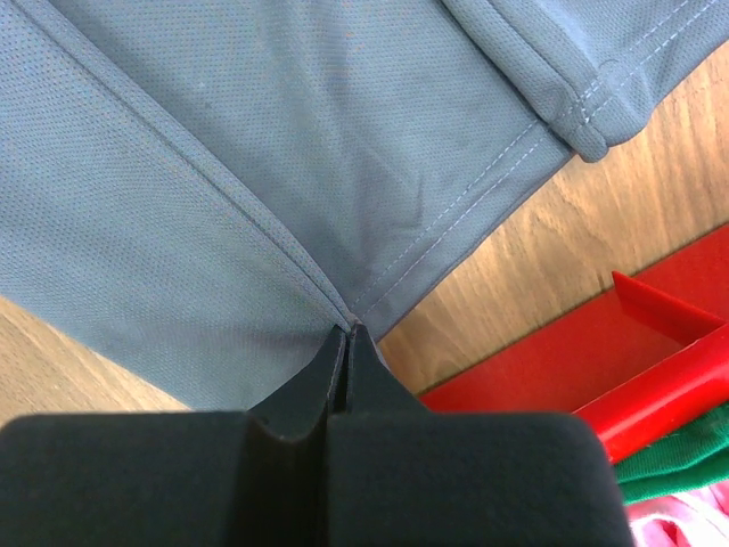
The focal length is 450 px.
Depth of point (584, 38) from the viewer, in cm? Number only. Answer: 15.8
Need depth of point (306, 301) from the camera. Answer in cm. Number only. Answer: 15.6
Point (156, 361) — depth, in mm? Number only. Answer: 157
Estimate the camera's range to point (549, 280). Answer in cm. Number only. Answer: 19.5
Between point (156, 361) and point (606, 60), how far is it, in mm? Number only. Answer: 194
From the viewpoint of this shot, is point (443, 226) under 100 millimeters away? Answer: no
